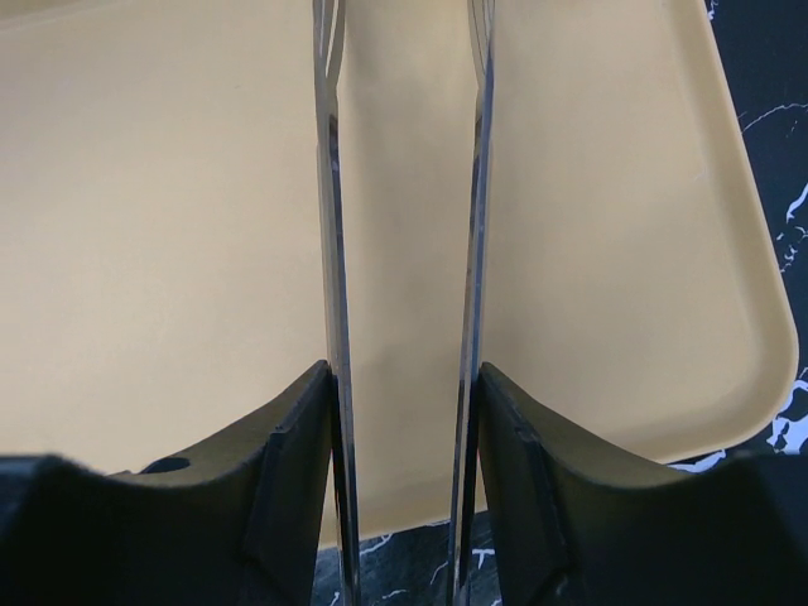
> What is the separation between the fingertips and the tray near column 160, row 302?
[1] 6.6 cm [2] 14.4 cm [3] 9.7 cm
[3] 9.7 cm
